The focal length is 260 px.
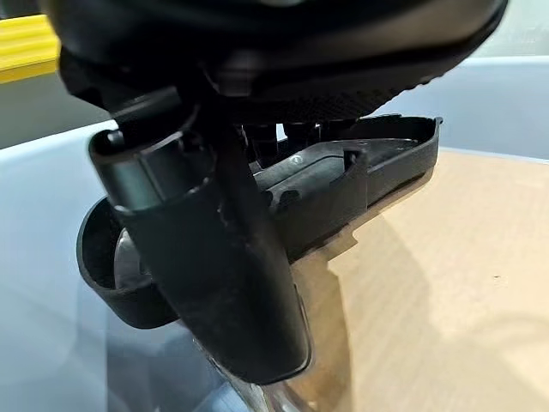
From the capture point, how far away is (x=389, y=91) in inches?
2.38

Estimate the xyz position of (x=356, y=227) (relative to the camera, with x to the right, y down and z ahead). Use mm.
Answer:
(44, 8, 138)

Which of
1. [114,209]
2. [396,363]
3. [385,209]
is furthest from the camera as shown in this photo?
[385,209]

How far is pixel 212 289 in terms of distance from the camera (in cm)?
6.4

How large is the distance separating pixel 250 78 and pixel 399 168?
0.348 feet

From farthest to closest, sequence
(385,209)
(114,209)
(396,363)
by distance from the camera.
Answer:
1. (385,209)
2. (396,363)
3. (114,209)

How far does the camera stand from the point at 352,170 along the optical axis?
0.111 meters

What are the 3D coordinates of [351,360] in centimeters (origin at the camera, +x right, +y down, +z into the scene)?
(2.9, 5.5, 9.6)

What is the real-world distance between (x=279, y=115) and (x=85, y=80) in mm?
43

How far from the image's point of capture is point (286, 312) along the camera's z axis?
0.246ft

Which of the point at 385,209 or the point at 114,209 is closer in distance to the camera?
the point at 114,209

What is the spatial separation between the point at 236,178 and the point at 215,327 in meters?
0.039

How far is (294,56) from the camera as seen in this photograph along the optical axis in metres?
0.050

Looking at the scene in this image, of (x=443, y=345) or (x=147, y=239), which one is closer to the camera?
(x=147, y=239)

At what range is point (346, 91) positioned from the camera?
2.37 inches

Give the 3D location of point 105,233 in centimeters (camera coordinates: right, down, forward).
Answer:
(-10.4, 1.2, 16.0)

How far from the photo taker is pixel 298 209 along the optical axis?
10.4 centimetres

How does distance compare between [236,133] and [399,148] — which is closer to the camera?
[236,133]

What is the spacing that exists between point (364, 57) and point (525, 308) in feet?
0.386

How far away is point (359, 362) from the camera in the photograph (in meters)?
0.096

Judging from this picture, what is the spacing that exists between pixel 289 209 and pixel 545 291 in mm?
110

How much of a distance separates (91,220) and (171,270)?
0.130 m

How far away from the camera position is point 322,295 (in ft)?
0.370
